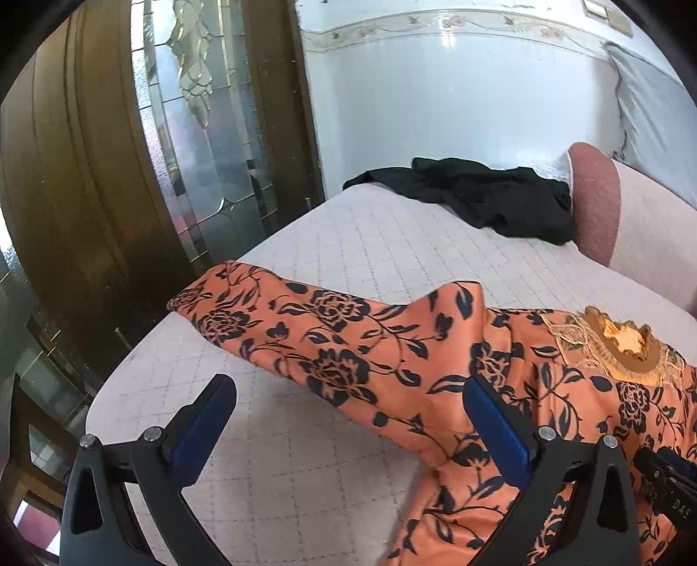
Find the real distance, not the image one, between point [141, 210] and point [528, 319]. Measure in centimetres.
75.6 centimeters
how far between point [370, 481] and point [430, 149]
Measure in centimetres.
88.5 centimeters
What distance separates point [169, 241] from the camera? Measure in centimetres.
56.1 centimeters
